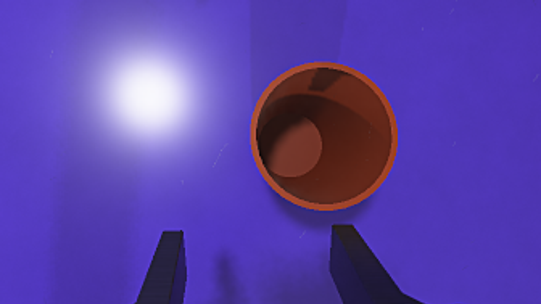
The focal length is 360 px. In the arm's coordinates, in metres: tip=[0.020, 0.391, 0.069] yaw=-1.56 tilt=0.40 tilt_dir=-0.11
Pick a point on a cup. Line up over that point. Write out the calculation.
Cup: at (324, 135)
Going straight down, the gripper lands at: (238, 216)
Offset right in the picture ≈ 0.060 m
Offset up in the picture ≈ 0.052 m
Picture right, in the arm's axes = (cos(yaw), sin(yaw)) = (cos(-1.56), sin(-1.56)) = (0.011, -1.000)
Picture up, in the arm's axes = (-sin(yaw), cos(yaw)) = (1.000, 0.011)
Move = offset right × picture right + offset up × picture up = 0.060 × (0.011, -1.000) + 0.052 × (1.000, 0.011) = (0.053, -0.059) m
Goal = tip + move = (0.020, 0.391) + (0.053, -0.059) = (0.073, 0.332) m
Length of the move = √(0.053² + (-0.059)²) = 0.079 m
Already lined up (within 0.02 m)? 0.079 ≥ 0.02, so no
